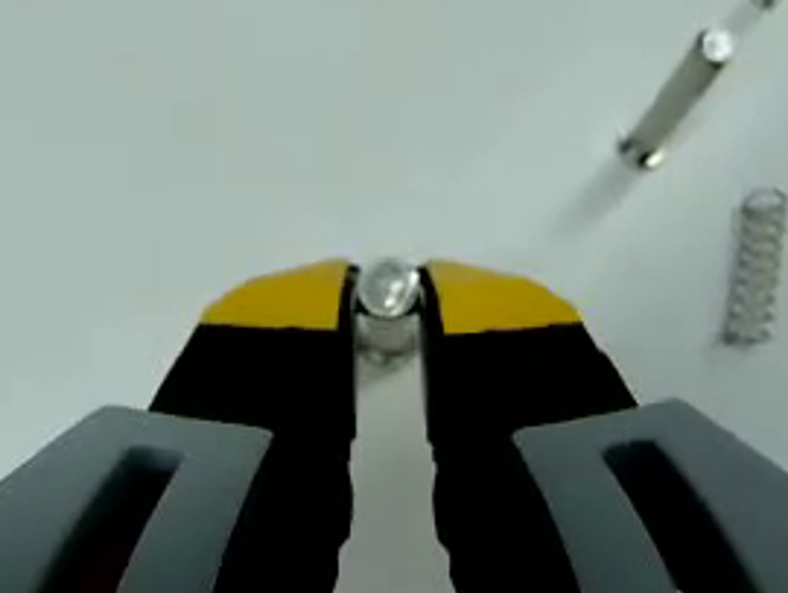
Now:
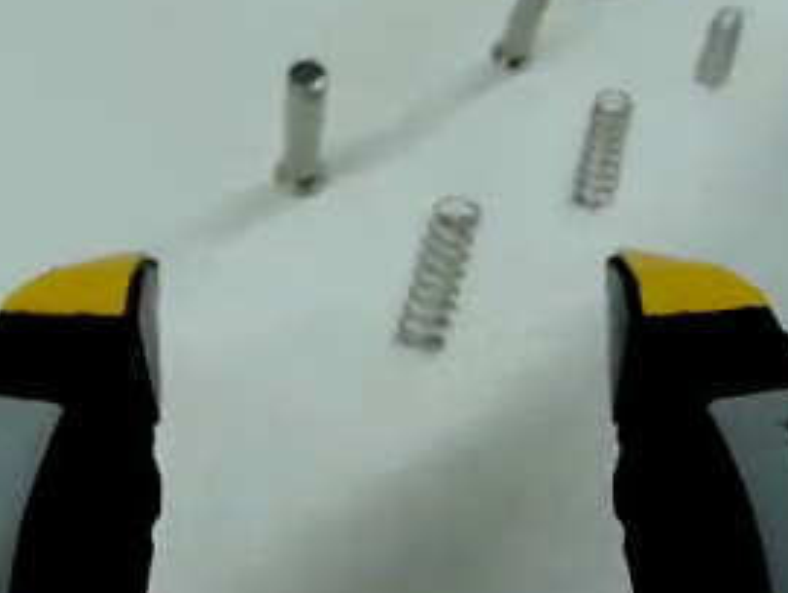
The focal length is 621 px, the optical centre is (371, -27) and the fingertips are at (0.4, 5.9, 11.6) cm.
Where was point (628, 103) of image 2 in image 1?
[782, 202]
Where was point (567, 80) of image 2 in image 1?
[698, 165]
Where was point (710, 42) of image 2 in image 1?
out of view
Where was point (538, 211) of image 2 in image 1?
[682, 359]
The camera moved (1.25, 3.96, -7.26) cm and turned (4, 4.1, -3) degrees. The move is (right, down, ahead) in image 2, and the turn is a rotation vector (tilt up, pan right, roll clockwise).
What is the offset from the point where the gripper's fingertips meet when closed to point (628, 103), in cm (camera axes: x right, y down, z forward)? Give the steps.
Match in image 1: (782, 202)
Lens distortion: too large to triangulate
Estimated depth ≈ 23.9 cm
Right of the camera ≈ 10.7 cm
Down from the camera ≈ 5.4 cm
Offset = (right, down, depth) - fingertips = (10.7, 5.4, 23.9) - (0.4, 5.9, 11.6) = (10.3, -0.5, 12.3) cm
Between the fingers? no
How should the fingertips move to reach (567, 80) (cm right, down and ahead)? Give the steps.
Match in image 1: (698, 165)
Lens distortion: too large to triangulate
Estimated depth ≈ 25.9 cm
Right of the camera ≈ 8.6 cm
Down from the camera ≈ 4.7 cm
Offset = (right, down, depth) - fingertips = (8.6, 4.7, 25.9) - (0.4, 5.9, 11.6) = (8.2, -1.2, 14.3) cm
Between the fingers? no
